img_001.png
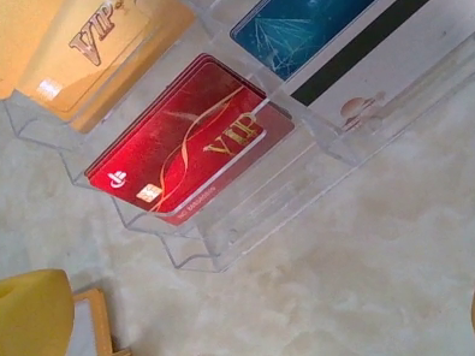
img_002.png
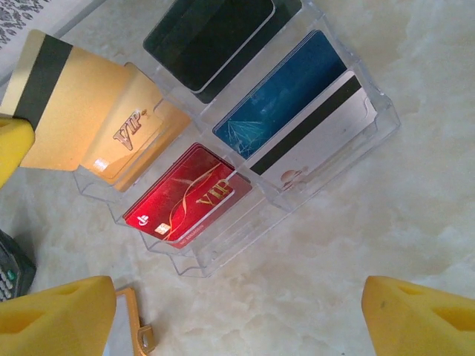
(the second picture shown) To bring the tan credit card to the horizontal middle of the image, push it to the right.
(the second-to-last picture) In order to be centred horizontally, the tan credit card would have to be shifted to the right.
